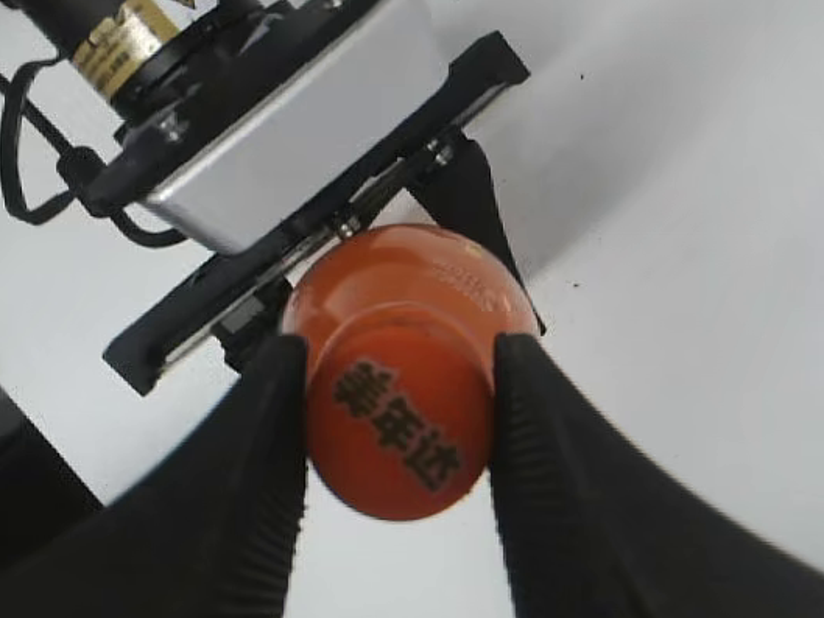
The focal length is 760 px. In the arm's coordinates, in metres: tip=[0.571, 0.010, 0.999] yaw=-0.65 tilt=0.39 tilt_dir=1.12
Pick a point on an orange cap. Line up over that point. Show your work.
Orange cap: at (394, 413)
Going straight down, the gripper lands at: (402, 394)
Offset right in the image ≈ -0.001 m
Offset up in the image ≈ 0.001 m
Image right, in the arm's axes = (cos(yaw), sin(yaw)) = (cos(-0.65), sin(-0.65)) = (0.796, -0.605)
Image up, in the arm's axes = (-sin(yaw), cos(yaw)) = (0.605, 0.796)
Move = offset right · image right + offset up · image up = -0.001 · (0.796, -0.605) + 0.001 · (0.605, 0.796) = (0.000, 0.001) m
Target = tip + move = (0.571, 0.010) + (0.000, 0.001) = (0.571, 0.011) m
Length of the move = √(0.000² + 0.001²) = 0.001 m
Lined up before the move (within 0.02 m)? 0.001 < 0.02, so yes
